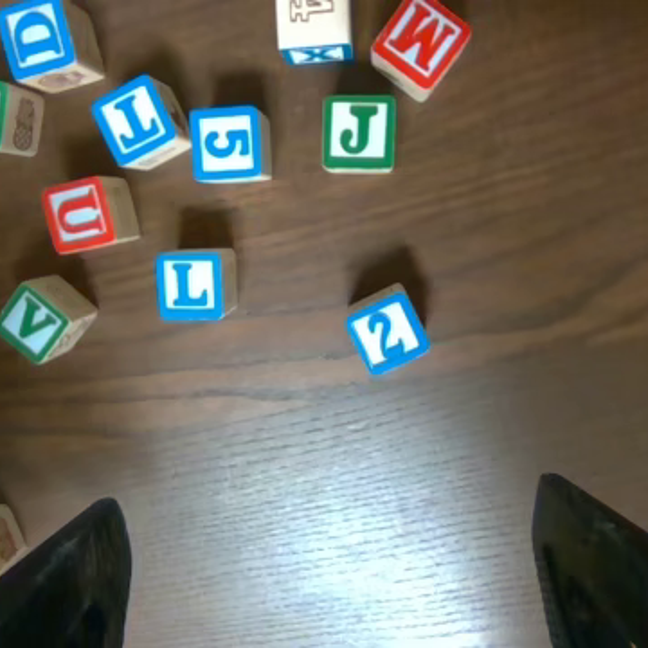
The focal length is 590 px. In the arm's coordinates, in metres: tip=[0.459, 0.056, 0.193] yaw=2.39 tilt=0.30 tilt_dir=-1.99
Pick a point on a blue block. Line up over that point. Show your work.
Blue block: pixel (384, 326)
Where the gripper would land: (353, 345)
Error right in the image ≈ 0.013 m
Error up in the image ≈ 0.009 m
Image right, in the arm's axes = (cos(yaw), sin(yaw)) = (cos(2.39), sin(2.39)) = (-0.731, 0.683)
Image up, in the arm's axes = (-sin(yaw), cos(yaw)) = (-0.683, -0.731)
Move = error right × image right + error up × image up = 0.013 × (-0.731, 0.683) + 0.009 × (-0.683, -0.731) = (-0.016, 0.002) m
New position = tip + move = (0.459, 0.056) + (-0.016, 0.002) = (0.443, 0.058) m
Length of the move = √((-0.016)² + 0.002²) = 0.016 m
Lined up to begin with (within 0.02 m)? 0.016 < 0.02, so yes
